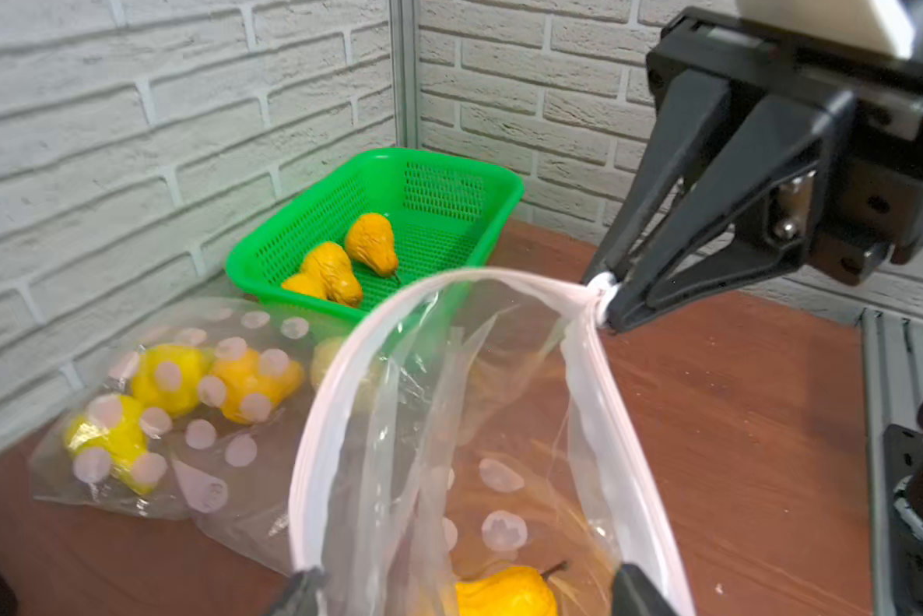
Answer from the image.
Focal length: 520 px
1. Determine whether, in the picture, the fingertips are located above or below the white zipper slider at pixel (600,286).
Below.
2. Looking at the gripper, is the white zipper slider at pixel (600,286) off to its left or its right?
right
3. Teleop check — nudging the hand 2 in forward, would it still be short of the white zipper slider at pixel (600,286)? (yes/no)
Yes.
